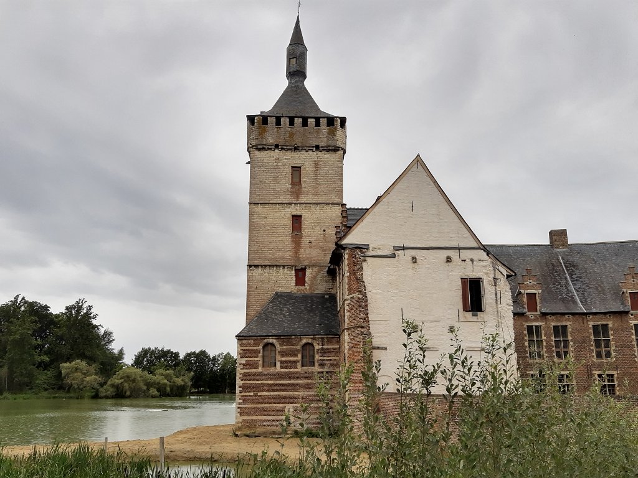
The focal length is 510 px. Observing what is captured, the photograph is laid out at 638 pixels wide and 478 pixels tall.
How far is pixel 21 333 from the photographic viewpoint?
193 feet

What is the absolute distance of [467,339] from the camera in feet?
56.8

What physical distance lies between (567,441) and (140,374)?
189 feet

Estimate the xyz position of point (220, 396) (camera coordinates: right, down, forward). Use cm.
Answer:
(-1379, 2211, 7156)

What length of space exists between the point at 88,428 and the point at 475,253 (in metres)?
20.2

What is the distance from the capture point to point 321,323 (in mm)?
20875

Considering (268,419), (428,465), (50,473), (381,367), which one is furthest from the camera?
(268,419)

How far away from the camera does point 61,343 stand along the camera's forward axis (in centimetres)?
6806

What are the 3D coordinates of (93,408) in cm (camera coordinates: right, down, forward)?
(-1766, 1328, 3981)

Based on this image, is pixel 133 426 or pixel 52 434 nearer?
pixel 52 434

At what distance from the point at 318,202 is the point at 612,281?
1367cm

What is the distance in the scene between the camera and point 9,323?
6594 cm

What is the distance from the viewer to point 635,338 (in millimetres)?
20531

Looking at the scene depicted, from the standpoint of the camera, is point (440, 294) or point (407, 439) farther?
point (440, 294)

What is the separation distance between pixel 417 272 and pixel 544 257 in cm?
948

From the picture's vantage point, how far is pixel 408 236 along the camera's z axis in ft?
59.7

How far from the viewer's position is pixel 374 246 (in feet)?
59.7

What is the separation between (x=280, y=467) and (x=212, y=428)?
19119 millimetres

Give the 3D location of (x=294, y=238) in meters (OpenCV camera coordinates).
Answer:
(-1.20, -0.02, 24.88)

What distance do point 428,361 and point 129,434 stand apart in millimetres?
13706

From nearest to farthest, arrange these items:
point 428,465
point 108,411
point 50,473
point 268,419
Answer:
point 428,465
point 50,473
point 268,419
point 108,411

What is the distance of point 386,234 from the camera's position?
1827 centimetres

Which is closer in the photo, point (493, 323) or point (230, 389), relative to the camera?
point (493, 323)
